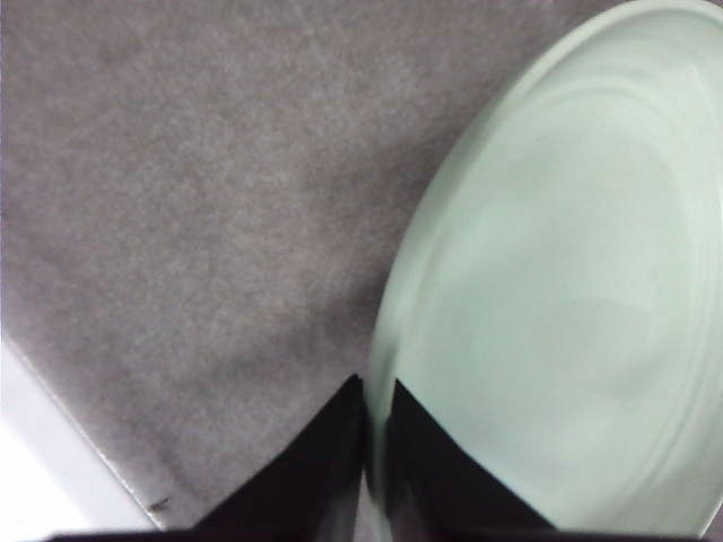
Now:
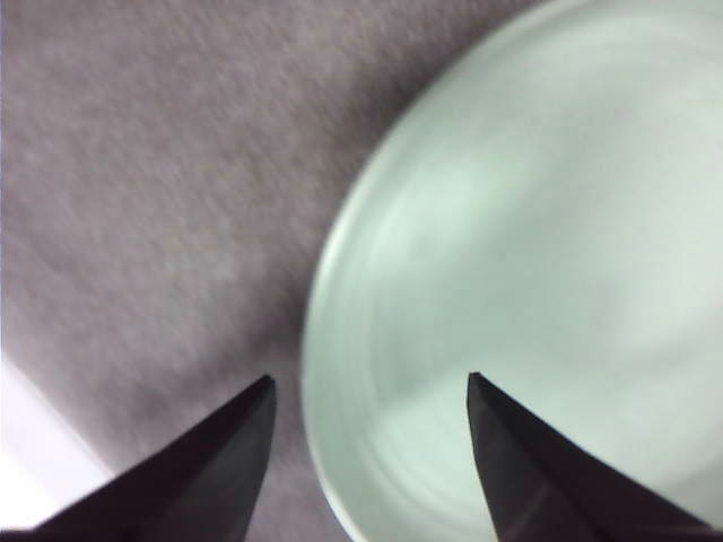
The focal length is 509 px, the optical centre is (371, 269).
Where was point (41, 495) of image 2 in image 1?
[23, 445]
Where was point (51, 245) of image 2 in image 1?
[43, 242]
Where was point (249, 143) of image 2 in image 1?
[195, 167]
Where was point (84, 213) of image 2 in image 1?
[69, 218]
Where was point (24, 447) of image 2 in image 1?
[12, 404]
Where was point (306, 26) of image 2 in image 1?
[237, 85]
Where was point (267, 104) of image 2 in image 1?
[208, 139]
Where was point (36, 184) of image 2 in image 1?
[34, 196]
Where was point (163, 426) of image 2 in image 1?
[125, 388]
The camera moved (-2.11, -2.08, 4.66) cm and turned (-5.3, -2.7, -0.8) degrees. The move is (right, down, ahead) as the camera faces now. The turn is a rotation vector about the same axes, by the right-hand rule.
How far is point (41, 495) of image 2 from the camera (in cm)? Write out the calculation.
Same point in image 1: (23, 445)
Lens distortion: small
Without the rotation = (23, 445) rotated by (5.3, 2.7, 0.8) degrees = (64, 385)
Disparity in y = 385 − 495 = -110 px
Pixels from centre = 385 − 269 = 116 px
Depth = (focal length × move down − pixels from centre × move ahead) / disparity = (509 × (-2.08) − 116 × 4.66) / (-110) = (-1058.72 − 540.56) / (-110) = -1599.28 / (-110) = 14.5 cm
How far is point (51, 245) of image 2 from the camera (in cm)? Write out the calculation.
Same point in image 1: (43, 242)
Lens distortion: small
Without the rotation = (43, 242) rotated by (5.3, 2.7, 0.8) degrees = (74, 192)
Disparity in y = 192 − 245 = -53 px
Pixels from centre = 192 − 269 = -77 px
Depth = (focal length × move down − pixels from centre × move ahead) / disparity = (509 × (-2.08) − (-77) × 4.66) / (-53) = (-1058.72 − (-358.82)) / (-53) = -699.9 / (-53) = 13.2 cm
